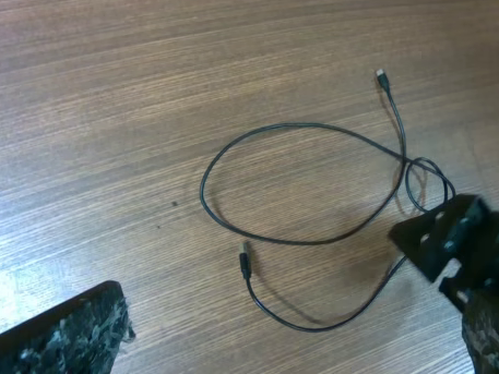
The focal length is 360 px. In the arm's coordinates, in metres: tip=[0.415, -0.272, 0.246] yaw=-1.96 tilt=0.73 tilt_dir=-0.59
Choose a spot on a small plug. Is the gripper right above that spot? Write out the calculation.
Small plug: at (245, 257)
Spot straight below the gripper: (251, 279)
Error right in the image ≈ -0.007 m
Error up in the image ≈ 0.020 m
Image right, in the arm's axes = (cos(yaw), sin(yaw)) = (cos(-1.96), sin(-1.96)) = (-0.379, -0.925)
Image up, in the arm's axes = (-sin(yaw), cos(yaw)) = (0.925, -0.379)
Move = error right × image right + error up × image up = -0.007 × (-0.379, -0.925) + 0.020 × (0.925, -0.379) = (0.021, -0.001) m
Target = tip + move = (0.415, -0.272) + (0.021, -0.001) = (0.436, -0.273) m
Distance to move = √(0.021² + (-0.001)²) = 0.021 m
Lined up (within 0.02 m)? 0.021 ≥ 0.02, so no
